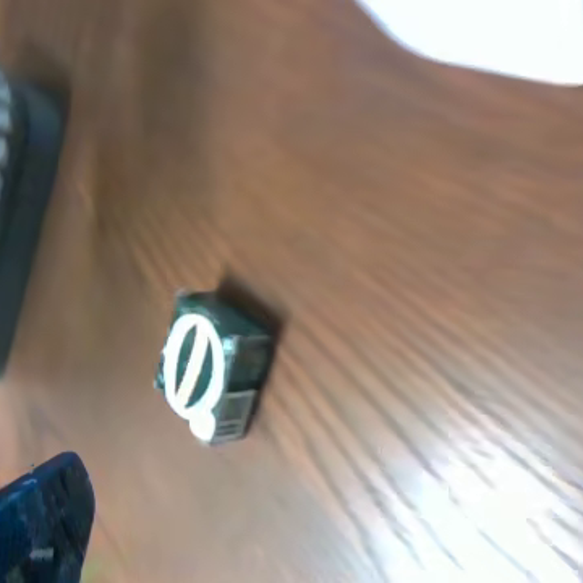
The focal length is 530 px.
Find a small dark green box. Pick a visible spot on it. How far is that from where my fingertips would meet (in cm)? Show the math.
Where the fingertips would meet: pixel (339, 482), depth: about 9.5 cm
Small dark green box: pixel (217, 355), depth: about 27.0 cm
Forward = object depth - fingertip depth = 27.0 - 9.5 = 17.5 cm
Right of the fingertips: about -6.3 cm
Down from the fingertips: about -0.1 cm
Straight-line distance = sqrt(forward^2 + right^2 + down^2) = sqrt(17.5^2 + (-6.3)^2 + (-0.1)^2) = 18.6 cm
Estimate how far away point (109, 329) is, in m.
0.411
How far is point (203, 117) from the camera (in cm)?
33.4
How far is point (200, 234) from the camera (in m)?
0.329
